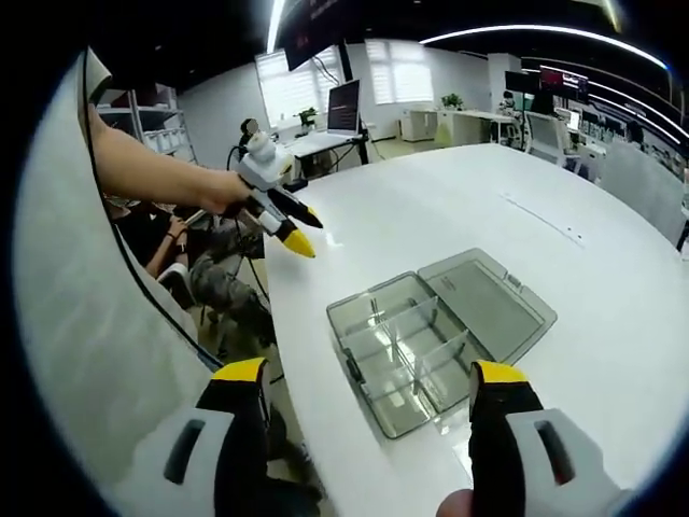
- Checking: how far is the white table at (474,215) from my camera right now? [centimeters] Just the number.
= 44.0
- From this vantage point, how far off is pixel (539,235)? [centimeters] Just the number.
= 35.6
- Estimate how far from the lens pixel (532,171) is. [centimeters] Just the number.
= 62.6
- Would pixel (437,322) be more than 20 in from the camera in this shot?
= no
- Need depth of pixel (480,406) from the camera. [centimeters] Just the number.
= 6.9
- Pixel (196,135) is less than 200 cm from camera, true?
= no
